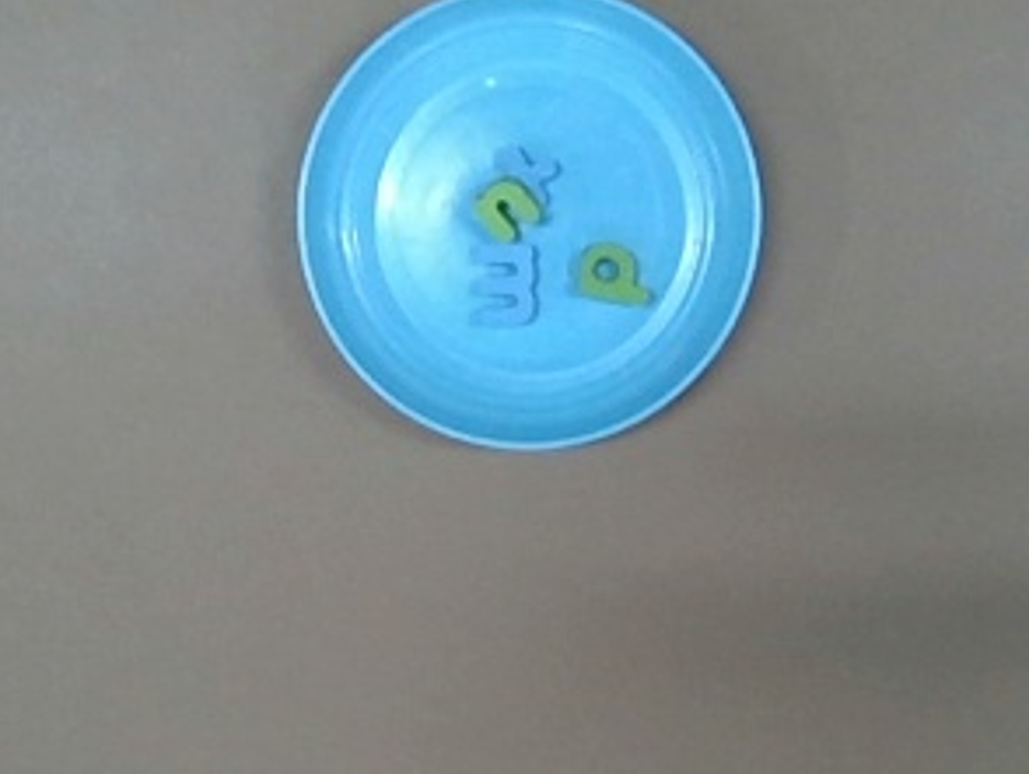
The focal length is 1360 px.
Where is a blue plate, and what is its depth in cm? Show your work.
Position in the image: (400, 323)
Edges: (299, 217), (764, 217)
Size in pixels = 764 − 299 = 465 px
Physical size ≈ 20.1 cm
Depth = focal length × physical size / size in pixels = 1360 × 20.1 / 465 = 58.8 cm
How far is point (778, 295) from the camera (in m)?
0.61
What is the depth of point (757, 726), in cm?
63.1
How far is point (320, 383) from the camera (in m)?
0.62
